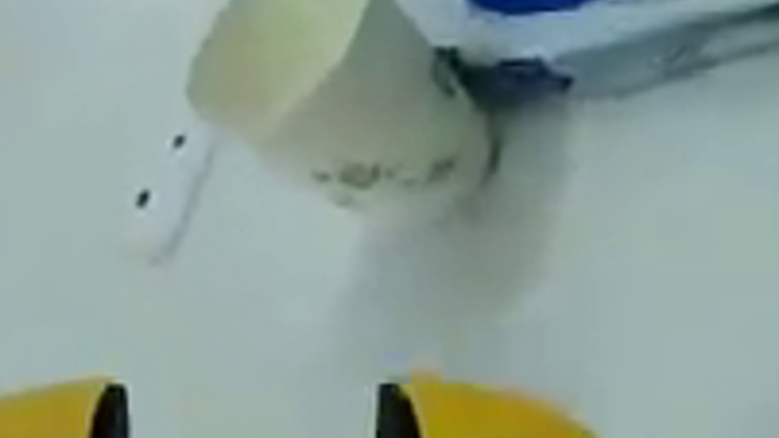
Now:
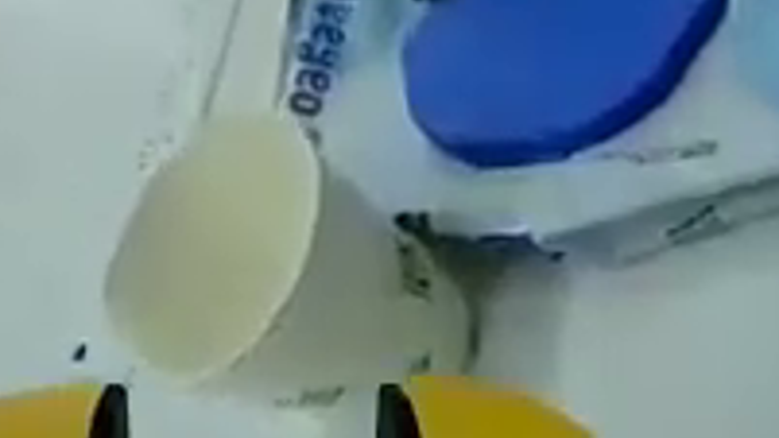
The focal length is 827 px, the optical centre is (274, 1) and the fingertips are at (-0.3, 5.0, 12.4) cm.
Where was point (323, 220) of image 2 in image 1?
[376, 17]
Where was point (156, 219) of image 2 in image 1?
[239, 23]
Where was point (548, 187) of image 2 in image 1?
[559, 24]
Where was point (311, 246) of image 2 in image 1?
[365, 28]
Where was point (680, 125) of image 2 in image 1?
out of view
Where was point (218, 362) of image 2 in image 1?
[278, 113]
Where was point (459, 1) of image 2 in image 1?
out of view
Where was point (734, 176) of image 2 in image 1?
[708, 9]
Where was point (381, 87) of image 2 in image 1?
out of view
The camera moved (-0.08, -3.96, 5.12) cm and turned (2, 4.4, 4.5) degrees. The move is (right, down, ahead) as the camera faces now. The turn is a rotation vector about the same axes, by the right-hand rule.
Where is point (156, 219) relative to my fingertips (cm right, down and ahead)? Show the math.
Same point in image 1: (239, 23)
Lens distortion: small
Without the rotation = (239, 23) rotated by (-2, -4.4, -4.5) degrees = (178, 57)
Parallax in y = 57 − 219 = -162 px
Pixels from centre = 57 − 1 = 56 px
Depth = (focal length × move down − pixels from centre × move ahead) / parallax = (827 × (-3.96) − 56 × 5.12) / (-162) = (-3274.92 − 286.72) / (-162) = -3561.64 / (-162) = 22.0 cm
Right of the camera ≈ -3.2 cm
Down from the camera ≈ 6.0 cm
From the fingertips = (right, down, depth) − fingertips = (-3.2, 6.0, 22.0) − (-0.3, 5.0, 12.4) = (-2.9, 1.0, 9.6) cm
Between the fingers? no
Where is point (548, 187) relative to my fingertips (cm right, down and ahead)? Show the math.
Same point in image 1: (559, 24)
Lens distortion: too large to triangulate
Depth by eye ≈ 20.9 cm
Right of the camera ≈ 7.3 cm
Down from the camera ≈ 5.0 cm
From the fingertips = (right, down, depth) − fingertips = (7.3, 5.0, 20.9) − (-0.3, 5.0, 12.4) = (7.6, 0.0, 8.5) cm
Between the fingers? no
